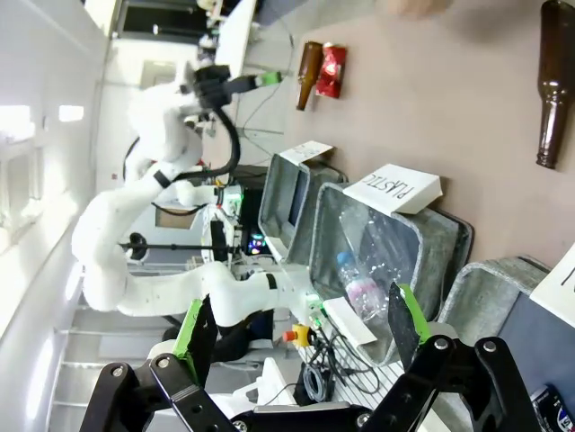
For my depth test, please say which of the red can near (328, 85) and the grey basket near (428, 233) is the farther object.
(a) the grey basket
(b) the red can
(b)
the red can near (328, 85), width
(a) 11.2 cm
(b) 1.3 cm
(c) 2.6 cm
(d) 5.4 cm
(d)
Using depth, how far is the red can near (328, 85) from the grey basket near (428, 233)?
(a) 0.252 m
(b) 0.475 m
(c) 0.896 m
(b)
